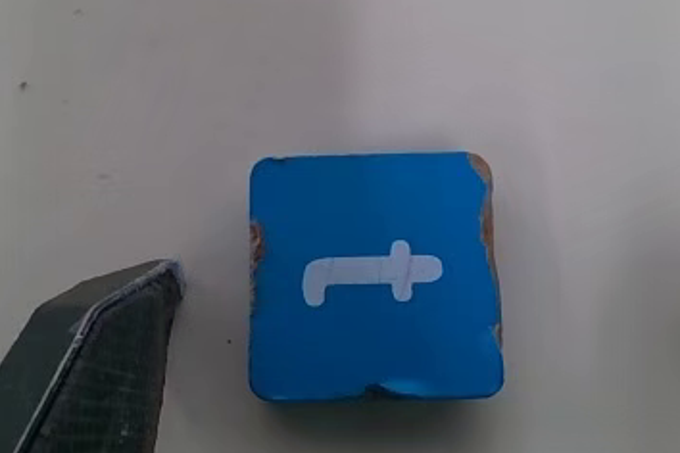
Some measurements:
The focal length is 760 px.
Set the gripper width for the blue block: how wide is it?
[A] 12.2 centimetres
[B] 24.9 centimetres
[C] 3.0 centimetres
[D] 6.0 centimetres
C
